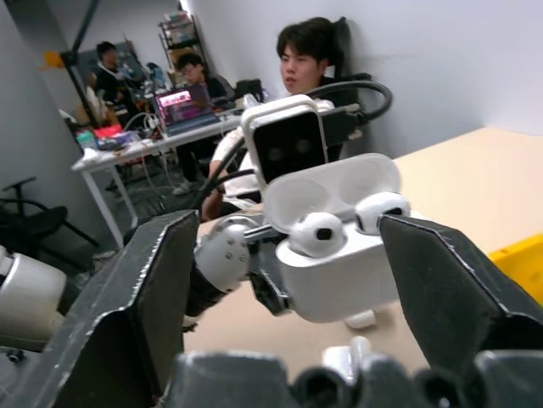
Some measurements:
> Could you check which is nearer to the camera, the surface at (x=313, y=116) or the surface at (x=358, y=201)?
The surface at (x=358, y=201).
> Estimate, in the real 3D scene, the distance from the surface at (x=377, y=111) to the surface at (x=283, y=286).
Approximately 13.9 cm.
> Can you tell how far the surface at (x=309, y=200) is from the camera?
Approximately 14.7 cm.
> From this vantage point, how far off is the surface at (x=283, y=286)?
Approximately 14.1 cm.
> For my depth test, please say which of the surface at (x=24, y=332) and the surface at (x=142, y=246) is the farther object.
The surface at (x=24, y=332).
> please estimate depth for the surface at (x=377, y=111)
Approximately 21.8 cm.
